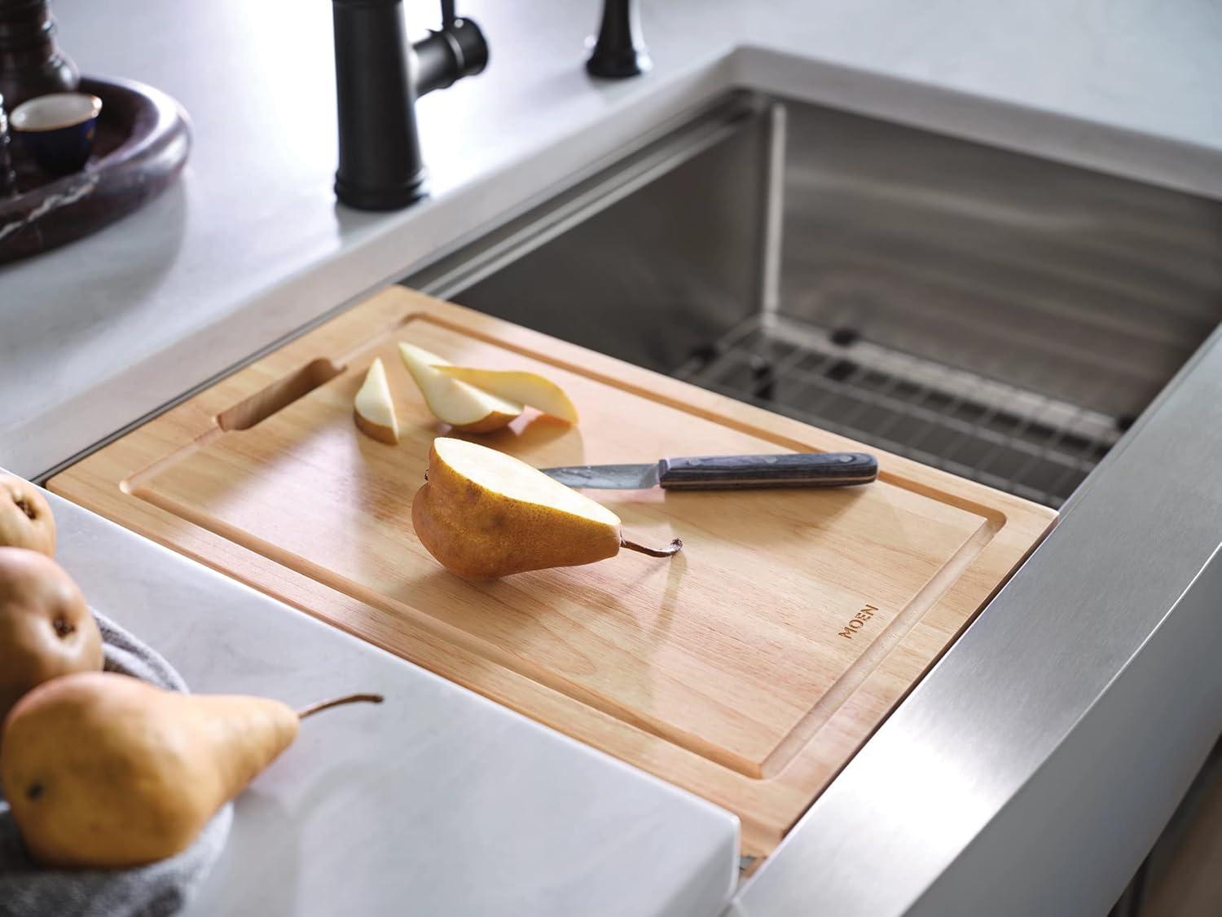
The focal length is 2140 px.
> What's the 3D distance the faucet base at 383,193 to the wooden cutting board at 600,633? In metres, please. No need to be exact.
about 0.4 m
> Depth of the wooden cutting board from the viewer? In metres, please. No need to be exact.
about 1.0 m
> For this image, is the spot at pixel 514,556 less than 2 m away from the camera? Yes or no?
yes
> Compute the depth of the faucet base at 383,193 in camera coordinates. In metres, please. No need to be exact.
about 1.3 m
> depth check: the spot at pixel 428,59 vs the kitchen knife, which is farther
the spot at pixel 428,59
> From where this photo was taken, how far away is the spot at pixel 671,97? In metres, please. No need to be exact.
about 1.5 m
